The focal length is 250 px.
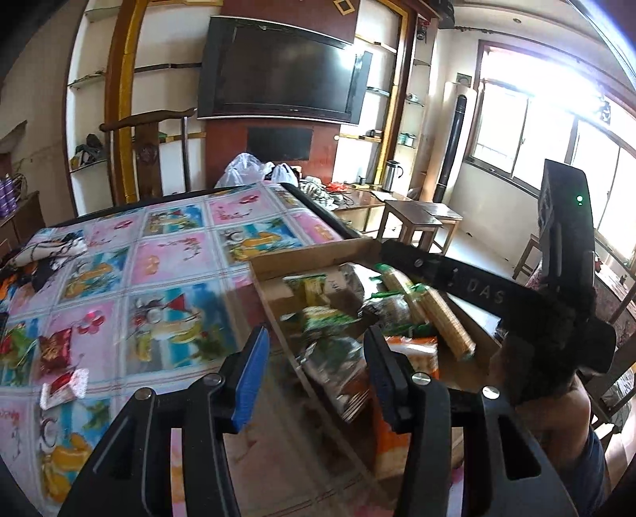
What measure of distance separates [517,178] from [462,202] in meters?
0.821

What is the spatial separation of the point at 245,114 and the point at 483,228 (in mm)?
2749

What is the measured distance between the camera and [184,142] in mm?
866

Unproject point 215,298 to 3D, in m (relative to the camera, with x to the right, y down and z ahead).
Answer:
(-0.126, 0.037, 0.283)

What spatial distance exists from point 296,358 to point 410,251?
126 mm

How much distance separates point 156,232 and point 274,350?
337 mm

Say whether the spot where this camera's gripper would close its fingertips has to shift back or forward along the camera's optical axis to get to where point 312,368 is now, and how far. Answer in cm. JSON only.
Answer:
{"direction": "forward", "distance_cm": 5.8}

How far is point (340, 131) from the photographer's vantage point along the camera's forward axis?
1.818m

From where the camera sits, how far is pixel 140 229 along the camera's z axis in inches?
15.24

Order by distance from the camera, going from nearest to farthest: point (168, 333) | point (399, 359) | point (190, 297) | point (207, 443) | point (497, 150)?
1. point (207, 443)
2. point (399, 359)
3. point (168, 333)
4. point (190, 297)
5. point (497, 150)

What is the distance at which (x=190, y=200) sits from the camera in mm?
519

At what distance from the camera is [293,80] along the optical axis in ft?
4.059

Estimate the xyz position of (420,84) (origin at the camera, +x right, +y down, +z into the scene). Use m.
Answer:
(1.037, -1.832, 1.764)

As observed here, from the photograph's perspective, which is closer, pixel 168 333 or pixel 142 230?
pixel 168 333

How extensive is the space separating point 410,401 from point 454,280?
6.6 centimetres

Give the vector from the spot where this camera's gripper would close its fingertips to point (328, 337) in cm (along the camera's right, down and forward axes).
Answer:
(1.1, 2.9, 8.9)

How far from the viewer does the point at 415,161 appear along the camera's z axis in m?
2.264

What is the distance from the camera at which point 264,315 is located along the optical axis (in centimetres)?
27.4

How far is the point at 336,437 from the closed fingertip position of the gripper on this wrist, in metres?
0.087

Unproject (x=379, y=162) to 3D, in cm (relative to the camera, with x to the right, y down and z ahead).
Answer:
(60.8, -102.4, 217.1)

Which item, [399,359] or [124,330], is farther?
[124,330]

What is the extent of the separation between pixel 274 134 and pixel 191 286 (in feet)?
5.098

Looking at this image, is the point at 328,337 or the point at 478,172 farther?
the point at 478,172

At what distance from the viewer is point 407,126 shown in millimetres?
2032

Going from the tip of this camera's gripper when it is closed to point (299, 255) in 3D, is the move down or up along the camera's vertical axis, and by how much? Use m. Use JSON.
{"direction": "up", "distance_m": 0.051}

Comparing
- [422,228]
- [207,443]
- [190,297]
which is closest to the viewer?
[207,443]

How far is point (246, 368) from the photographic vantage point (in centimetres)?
8.4
